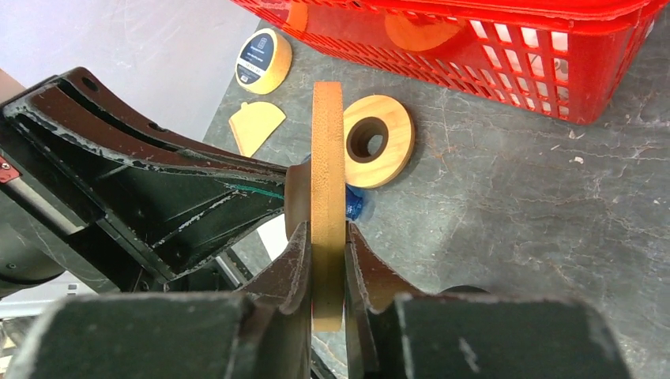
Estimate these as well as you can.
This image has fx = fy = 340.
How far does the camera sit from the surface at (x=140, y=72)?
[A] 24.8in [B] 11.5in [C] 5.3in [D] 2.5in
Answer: [A]
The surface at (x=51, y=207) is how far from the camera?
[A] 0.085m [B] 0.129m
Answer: [B]
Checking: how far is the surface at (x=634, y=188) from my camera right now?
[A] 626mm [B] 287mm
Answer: [B]
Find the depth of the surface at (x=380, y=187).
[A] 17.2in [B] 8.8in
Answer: [A]
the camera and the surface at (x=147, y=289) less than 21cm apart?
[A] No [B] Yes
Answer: [B]
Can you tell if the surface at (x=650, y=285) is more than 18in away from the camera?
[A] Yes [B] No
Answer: [B]
